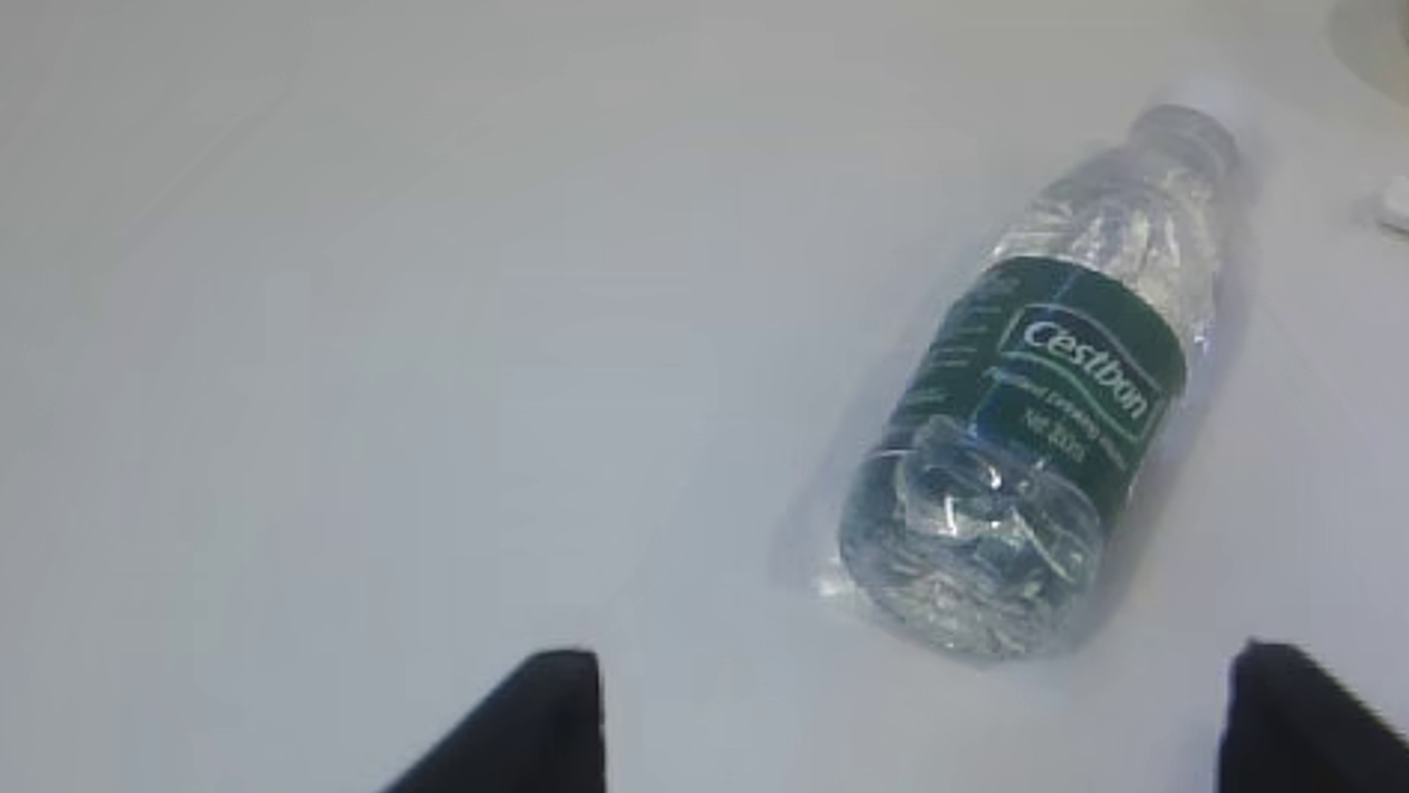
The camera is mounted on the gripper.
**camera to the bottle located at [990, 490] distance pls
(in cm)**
32.6 centimeters

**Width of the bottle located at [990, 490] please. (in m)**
0.057 meters

